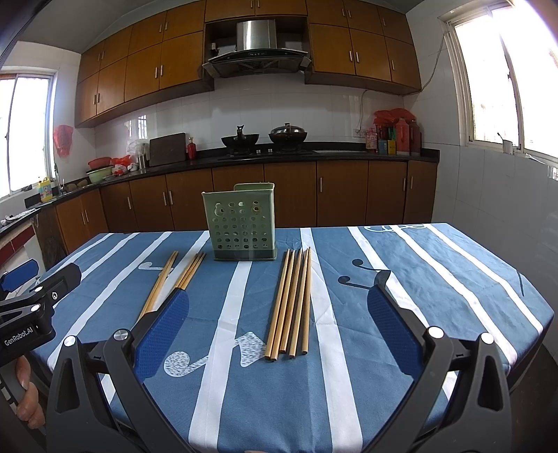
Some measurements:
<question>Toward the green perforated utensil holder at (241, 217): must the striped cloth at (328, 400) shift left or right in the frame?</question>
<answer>left</answer>
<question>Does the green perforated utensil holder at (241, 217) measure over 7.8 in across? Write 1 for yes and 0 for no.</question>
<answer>0</answer>
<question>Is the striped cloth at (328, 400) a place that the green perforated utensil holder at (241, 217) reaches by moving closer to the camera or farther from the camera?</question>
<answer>closer</answer>
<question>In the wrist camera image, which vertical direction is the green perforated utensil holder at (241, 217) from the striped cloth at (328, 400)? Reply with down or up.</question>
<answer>up</answer>
